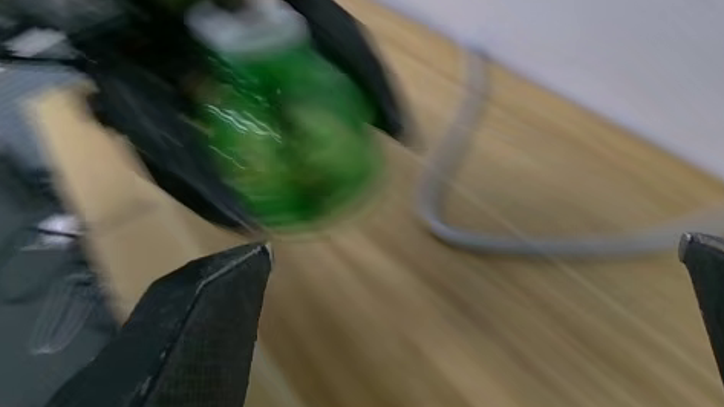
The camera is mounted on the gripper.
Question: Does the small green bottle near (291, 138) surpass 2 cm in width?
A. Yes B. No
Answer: A

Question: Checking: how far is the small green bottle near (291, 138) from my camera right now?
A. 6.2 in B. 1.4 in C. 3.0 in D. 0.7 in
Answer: A

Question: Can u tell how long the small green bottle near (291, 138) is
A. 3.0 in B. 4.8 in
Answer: A

